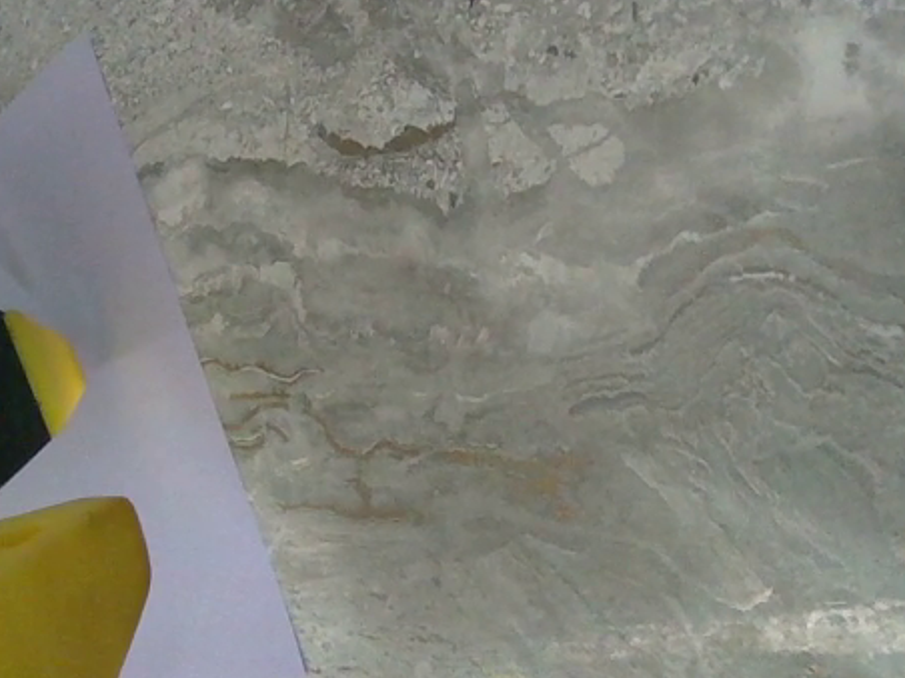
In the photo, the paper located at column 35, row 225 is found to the left of the gripper.
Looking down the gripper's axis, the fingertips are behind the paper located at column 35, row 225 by 16.2 cm.
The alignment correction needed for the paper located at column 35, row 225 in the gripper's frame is 15.9 cm left and 3.3 cm down.
